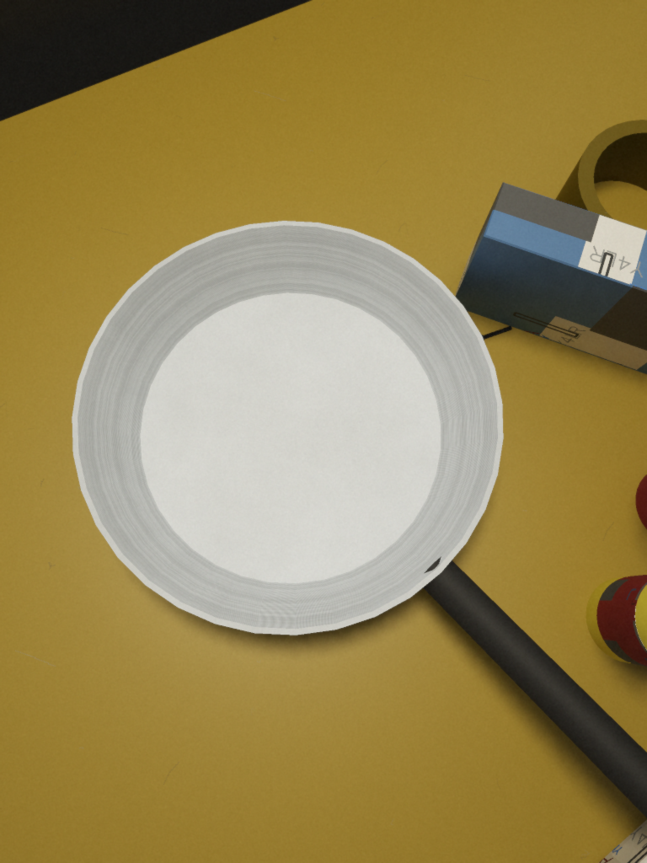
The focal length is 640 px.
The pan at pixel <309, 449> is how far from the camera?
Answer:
15.6 inches
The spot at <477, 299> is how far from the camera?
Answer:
16.1 inches
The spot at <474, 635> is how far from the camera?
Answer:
13.0 inches
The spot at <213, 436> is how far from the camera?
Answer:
15.6 inches
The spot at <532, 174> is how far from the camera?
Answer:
17.9 inches
